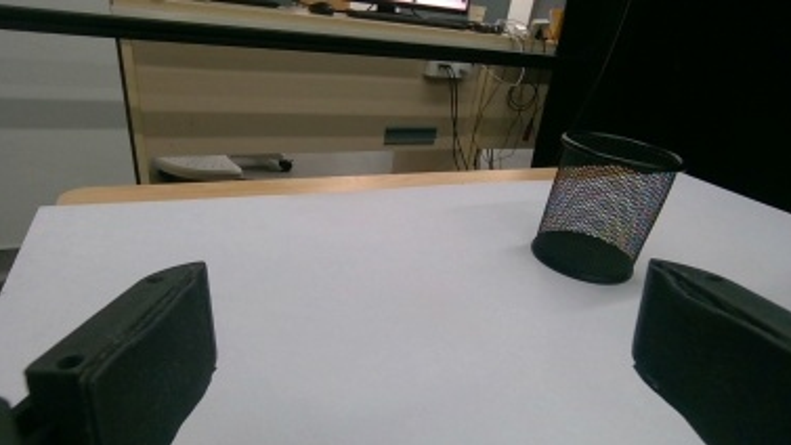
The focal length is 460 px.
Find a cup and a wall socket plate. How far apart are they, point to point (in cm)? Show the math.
Cup: at (615, 175), depth ≈ 31.8 cm
Wall socket plate: at (433, 74), depth ≈ 156.1 cm
Offset in the image plane ≈ 55.7 cm
Depth offset = 156.1 − 31.8 = 124.3 cm
Straight-line distance = √(offset in the image plane² + depth offset²) = √(55.7² + 124.3²) = 136.2 cm
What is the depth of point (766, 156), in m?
1.003
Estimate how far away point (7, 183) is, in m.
1.178
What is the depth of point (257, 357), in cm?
24.2
